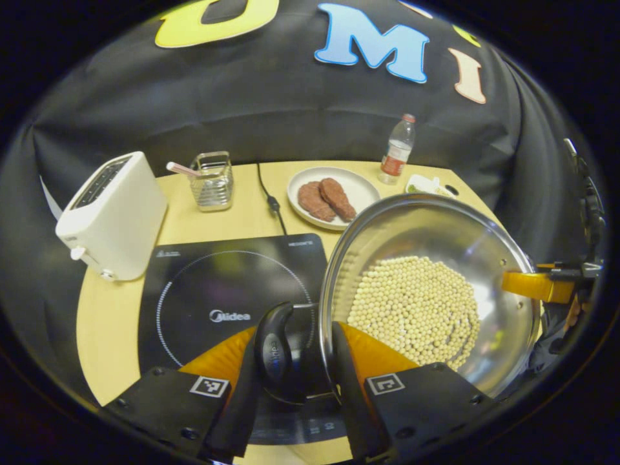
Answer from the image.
Input: What depth does the camera see the spot at x=223, y=209 at?
1. 27.2 centimeters 2. 41.8 centimeters
Output: 2
Input: Give me the depth of the black induction cooktop at x=204, y=284.
1. 106.2 centimeters 2. 50.9 centimeters 3. 24.4 centimeters
Output: 3
Input: What's the distance to the steel pot at x=416, y=236 from the camera position?
1. 46.7 centimeters 2. 5.3 centimeters 3. 10.9 centimeters 4. 22.6 centimeters
Output: 4
Input: Given the spot at x=227, y=103 and the spot at x=378, y=267, return the one farther from the camera.
1. the spot at x=378, y=267 2. the spot at x=227, y=103
Output: 2
Input: distance the black induction cooktop at x=204, y=284 and the steel pot at x=416, y=236
1. 28.2 centimeters 2. 13.8 centimeters
Output: 1
